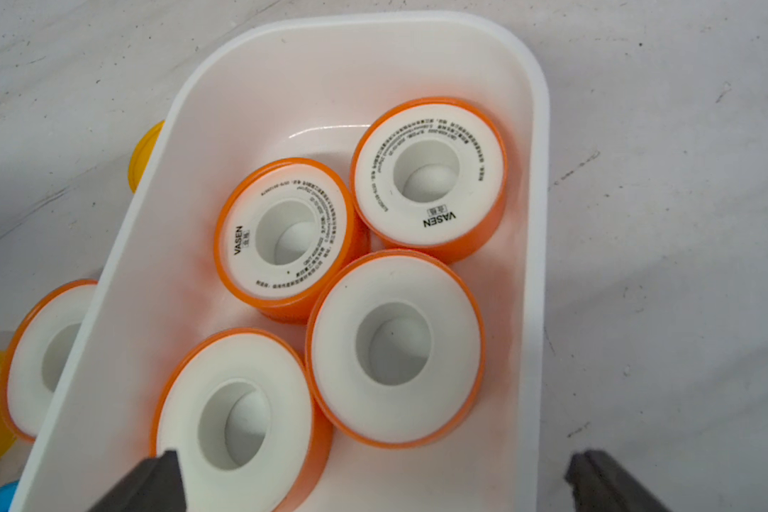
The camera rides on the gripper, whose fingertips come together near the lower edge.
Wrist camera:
Operator: How close are the fingertips to the storage box at (358, 25), distance-wise?
Robot: Approximately 17 centimetres
